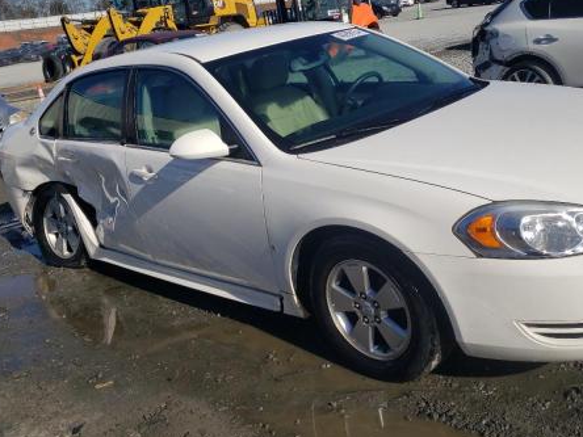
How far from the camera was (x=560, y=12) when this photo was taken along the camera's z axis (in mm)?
7606

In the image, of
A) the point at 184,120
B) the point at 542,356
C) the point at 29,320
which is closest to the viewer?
the point at 542,356

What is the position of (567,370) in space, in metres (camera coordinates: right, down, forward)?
(1.24, 0.69, 3.22)

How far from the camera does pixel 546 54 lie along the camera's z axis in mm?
7588

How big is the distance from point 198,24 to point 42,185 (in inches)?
756

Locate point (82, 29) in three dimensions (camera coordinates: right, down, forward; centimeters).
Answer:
(-633, -573, 2251)

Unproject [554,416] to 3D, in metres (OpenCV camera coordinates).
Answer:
(1.07, 0.81, 2.92)

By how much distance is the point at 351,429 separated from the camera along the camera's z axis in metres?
3.09

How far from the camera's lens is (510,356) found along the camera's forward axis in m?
2.88

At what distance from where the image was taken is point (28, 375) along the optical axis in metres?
4.12

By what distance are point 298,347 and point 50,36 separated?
67.7 meters

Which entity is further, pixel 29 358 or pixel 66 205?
pixel 66 205

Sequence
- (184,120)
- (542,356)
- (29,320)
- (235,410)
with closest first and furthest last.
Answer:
(542,356), (235,410), (184,120), (29,320)

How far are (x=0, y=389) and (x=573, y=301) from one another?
298 cm

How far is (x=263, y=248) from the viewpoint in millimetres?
3585

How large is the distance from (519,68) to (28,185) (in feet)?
17.1

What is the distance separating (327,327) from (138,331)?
1.46 meters

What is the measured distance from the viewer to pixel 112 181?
4.57m

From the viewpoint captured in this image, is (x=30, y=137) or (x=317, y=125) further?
(x=30, y=137)

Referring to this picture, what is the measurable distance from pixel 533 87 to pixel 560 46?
3.64m

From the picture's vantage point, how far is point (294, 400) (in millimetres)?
3383

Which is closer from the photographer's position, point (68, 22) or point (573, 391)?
point (573, 391)

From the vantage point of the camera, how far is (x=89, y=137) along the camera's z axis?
482cm
